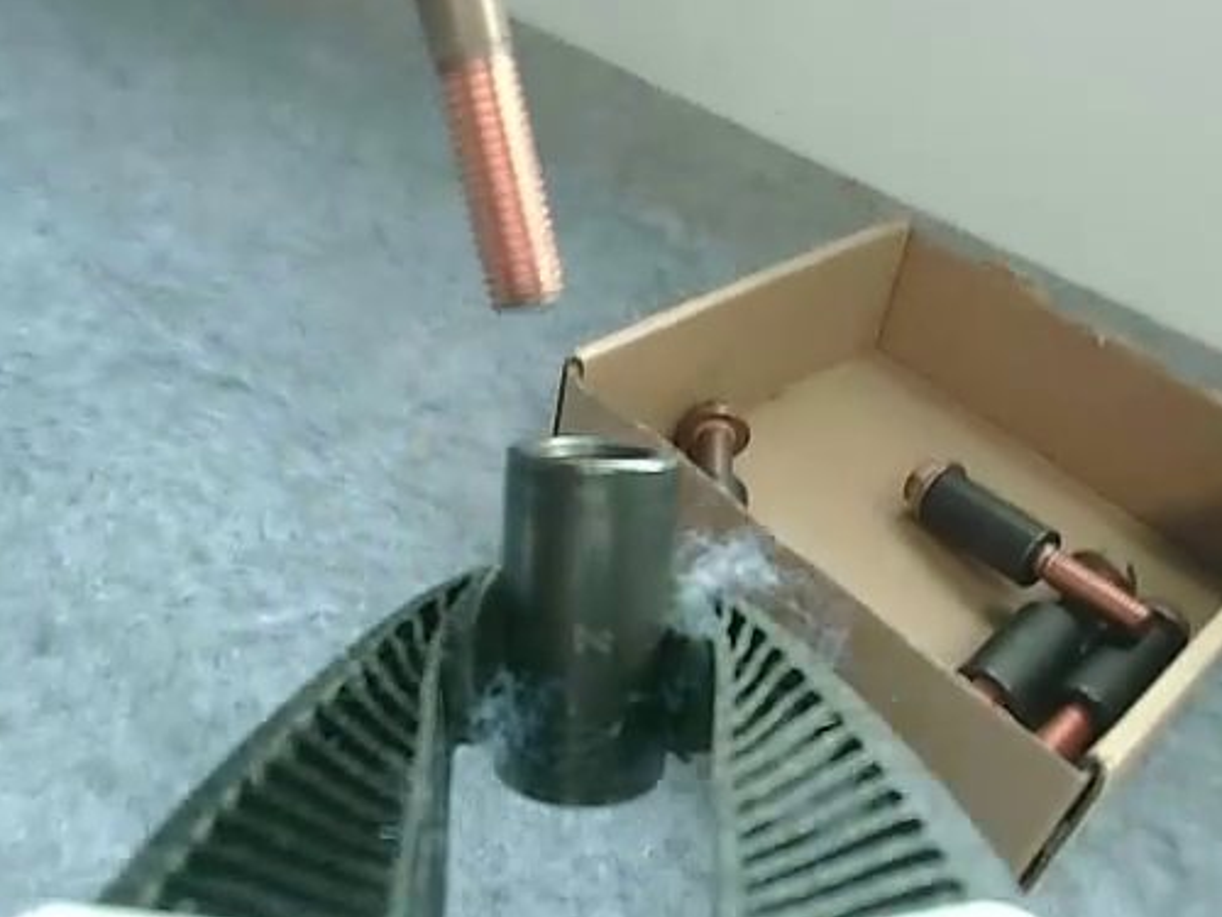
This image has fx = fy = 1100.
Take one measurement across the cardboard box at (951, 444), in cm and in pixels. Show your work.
Actual span ≈ 15.6 cm
Opposite edges: (770, 269), (1197, 682)
Span in the image = √((1197 - 770)² + (682 - 269)²) = 594 px
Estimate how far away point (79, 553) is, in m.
0.266
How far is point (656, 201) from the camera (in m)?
0.462
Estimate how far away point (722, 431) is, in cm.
31.7
